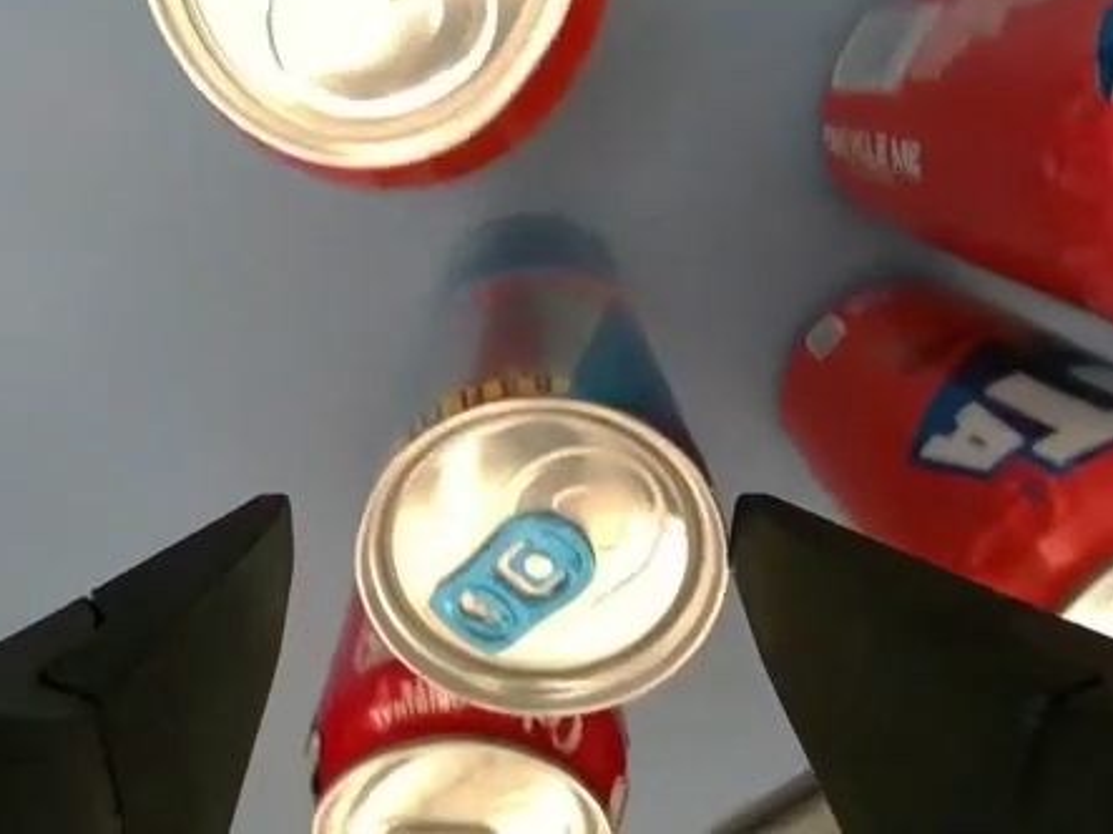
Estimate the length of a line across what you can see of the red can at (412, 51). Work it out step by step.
Real span ≈ 4.7 cm
Endpoints: (172, 51), (548, 51)
Span in the image = 548 - 172 = 376 px
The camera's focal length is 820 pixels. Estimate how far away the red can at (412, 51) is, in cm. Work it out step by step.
Distance from the camera = focal length × real span / span in the image = 820 × 4.7 / 376 = 10.2 cm
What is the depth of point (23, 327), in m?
0.253
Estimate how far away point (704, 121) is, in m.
0.218
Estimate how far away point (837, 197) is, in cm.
22.3
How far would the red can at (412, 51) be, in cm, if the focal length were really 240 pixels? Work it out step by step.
Distance from the camera = focal length × real span / span in the image = 240 × 4.7 / 376 = 3.0 cm
